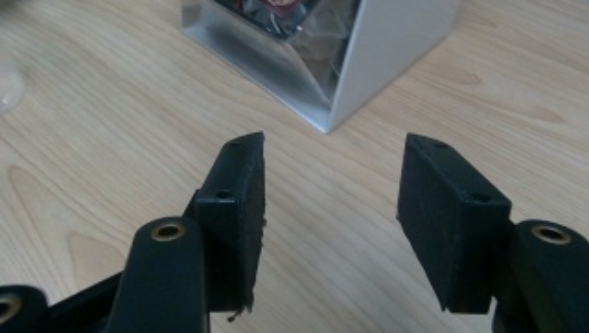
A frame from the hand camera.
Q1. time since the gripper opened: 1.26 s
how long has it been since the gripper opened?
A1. it's been 1.26 seconds since the gripper opened.

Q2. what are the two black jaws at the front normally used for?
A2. they're used to grip and hold objects.

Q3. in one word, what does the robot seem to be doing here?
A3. reaching

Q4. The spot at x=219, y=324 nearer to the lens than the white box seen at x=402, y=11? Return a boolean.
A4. True

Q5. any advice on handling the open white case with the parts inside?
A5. grip the outside gently, avoid the parts inside

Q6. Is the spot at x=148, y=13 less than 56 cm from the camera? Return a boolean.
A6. True

